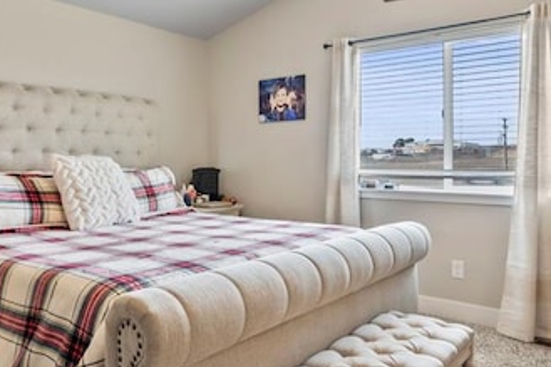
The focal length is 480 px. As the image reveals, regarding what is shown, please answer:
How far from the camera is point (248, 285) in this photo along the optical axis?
1.40 meters

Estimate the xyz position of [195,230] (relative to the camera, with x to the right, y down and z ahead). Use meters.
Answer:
(-0.44, 0.25, 2.50)

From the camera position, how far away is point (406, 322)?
205 cm

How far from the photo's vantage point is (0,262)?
1683 millimetres

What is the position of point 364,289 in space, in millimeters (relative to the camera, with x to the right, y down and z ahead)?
(369, 454, 2141)

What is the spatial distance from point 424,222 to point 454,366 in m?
1.70

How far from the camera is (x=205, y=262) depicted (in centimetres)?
173

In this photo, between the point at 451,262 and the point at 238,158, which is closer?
the point at 451,262

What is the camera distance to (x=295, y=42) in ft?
12.8

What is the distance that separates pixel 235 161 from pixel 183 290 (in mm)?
3088

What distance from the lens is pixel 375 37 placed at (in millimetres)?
3533

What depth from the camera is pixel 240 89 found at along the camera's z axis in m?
4.23

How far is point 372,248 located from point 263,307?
790mm

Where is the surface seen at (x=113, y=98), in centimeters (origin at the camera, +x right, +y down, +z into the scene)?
(-125, -65, 349)

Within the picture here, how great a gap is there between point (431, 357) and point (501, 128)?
6.65 ft

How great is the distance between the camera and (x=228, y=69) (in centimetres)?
430

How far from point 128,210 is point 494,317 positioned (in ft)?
7.83

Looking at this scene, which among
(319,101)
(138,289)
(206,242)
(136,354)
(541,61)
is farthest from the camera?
(319,101)

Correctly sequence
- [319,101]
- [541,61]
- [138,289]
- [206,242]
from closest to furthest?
[138,289] < [206,242] < [541,61] < [319,101]

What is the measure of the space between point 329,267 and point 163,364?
0.80 meters

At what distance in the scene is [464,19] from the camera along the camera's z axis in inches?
128

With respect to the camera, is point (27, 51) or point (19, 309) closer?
point (19, 309)

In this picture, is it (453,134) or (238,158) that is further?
(238,158)
